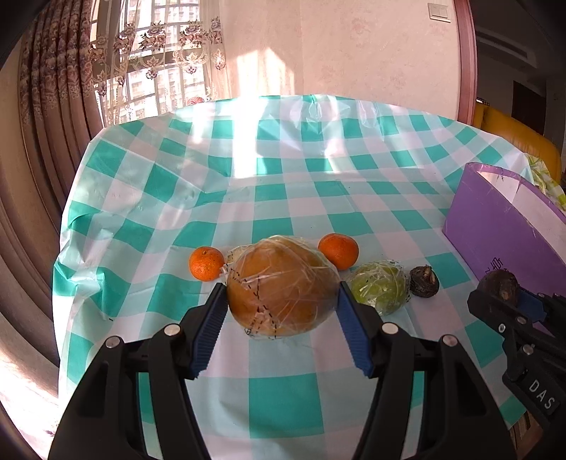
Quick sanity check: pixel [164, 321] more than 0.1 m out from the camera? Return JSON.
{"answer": true}
